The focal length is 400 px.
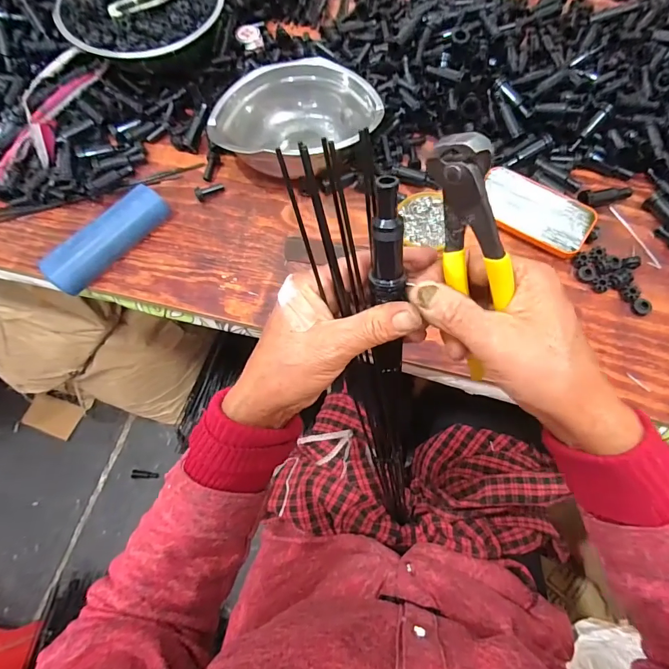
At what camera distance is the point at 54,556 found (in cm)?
113.7

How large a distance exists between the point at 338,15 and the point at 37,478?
1491 millimetres

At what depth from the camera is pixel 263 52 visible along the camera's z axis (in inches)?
25.47

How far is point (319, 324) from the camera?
0.255 meters

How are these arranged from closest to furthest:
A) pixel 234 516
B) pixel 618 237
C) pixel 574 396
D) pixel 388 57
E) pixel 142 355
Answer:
pixel 574 396, pixel 234 516, pixel 618 237, pixel 388 57, pixel 142 355

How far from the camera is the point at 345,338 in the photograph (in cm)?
24.6

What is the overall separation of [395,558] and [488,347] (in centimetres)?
29.6

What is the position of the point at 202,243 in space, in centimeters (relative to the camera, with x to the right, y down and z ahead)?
(-16.7, -11.8, 54.4)

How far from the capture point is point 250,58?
2.095 feet

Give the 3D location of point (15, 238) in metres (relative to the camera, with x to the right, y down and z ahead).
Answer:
(-0.422, -0.128, 0.586)

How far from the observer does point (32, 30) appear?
2.131 feet

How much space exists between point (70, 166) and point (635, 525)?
0.744m

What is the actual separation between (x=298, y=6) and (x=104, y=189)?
0.449 meters

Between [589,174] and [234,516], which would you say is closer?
[234,516]

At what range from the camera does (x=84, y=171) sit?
592 mm

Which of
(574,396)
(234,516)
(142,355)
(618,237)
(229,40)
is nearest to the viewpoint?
(574,396)

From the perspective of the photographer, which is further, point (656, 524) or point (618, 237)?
point (618, 237)

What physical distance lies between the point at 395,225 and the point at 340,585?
34.6 cm

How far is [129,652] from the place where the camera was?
0.250m

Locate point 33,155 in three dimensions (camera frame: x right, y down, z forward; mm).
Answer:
(-415, -250, 611)

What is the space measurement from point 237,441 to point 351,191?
0.392 metres

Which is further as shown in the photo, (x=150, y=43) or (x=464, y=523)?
(x=150, y=43)

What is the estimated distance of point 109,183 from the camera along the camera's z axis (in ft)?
1.880
